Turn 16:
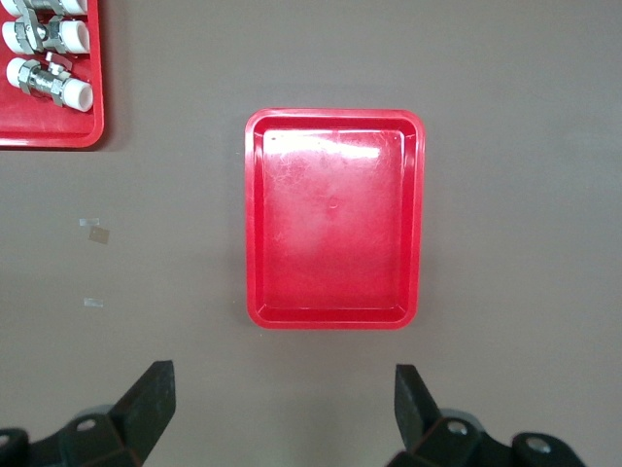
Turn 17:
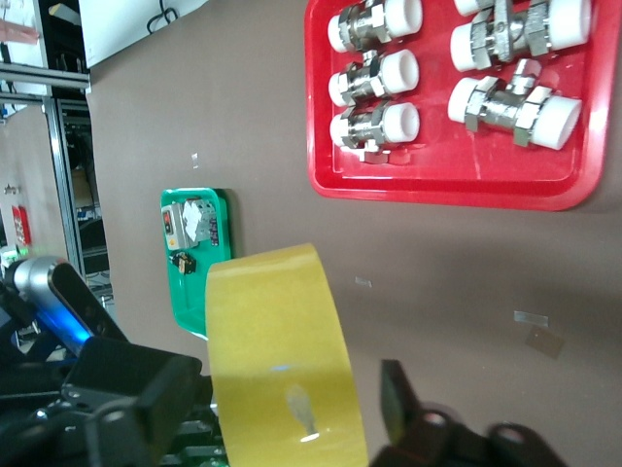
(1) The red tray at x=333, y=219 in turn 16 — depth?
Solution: That's 59.2 centimetres.
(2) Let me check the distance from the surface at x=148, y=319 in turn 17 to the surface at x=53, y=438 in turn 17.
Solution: Straight line: 112.8 centimetres.
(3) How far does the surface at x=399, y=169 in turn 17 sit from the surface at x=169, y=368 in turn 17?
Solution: About 36.6 centimetres apart.
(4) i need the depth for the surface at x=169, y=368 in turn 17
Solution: 14.0 centimetres.
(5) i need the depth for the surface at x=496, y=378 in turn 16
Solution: Estimated at 63.0 centimetres.
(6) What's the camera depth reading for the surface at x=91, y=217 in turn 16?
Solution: The depth is 58.8 centimetres.
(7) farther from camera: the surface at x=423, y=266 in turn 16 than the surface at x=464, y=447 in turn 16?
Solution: Yes
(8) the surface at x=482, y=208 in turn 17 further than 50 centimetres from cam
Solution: No
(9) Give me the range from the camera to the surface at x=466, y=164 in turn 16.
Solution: Roughly 58.3 centimetres from the viewpoint.
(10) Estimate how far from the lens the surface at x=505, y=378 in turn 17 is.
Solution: It's roughly 40.1 centimetres from the lens.
